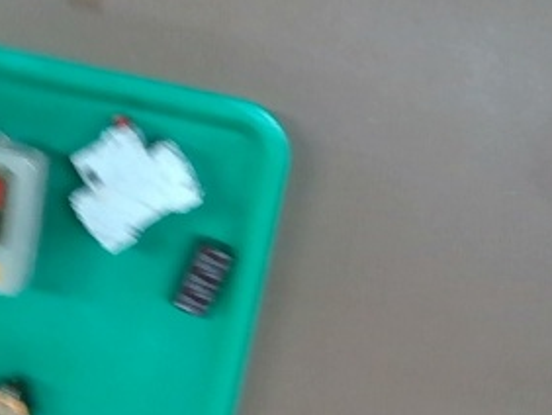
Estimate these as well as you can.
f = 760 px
> How far away from the viewer does pixel x=251, y=298 sit, in centimetres? Tell me briefly.
It's 53 centimetres away.
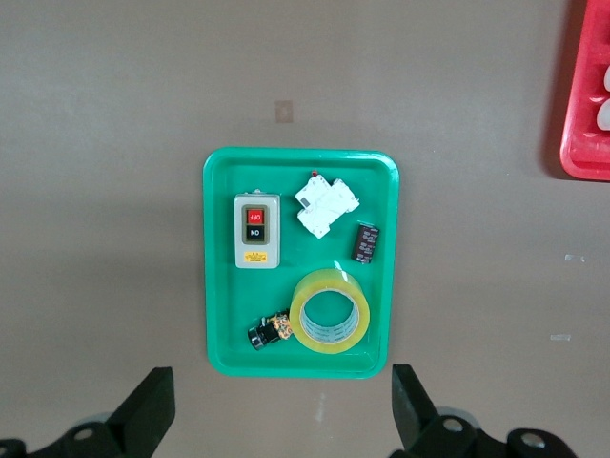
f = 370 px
> How far away from the viewer does pixel x=259, y=215 sit, in centimetres? Tell me briefly.
It's 48 centimetres away.
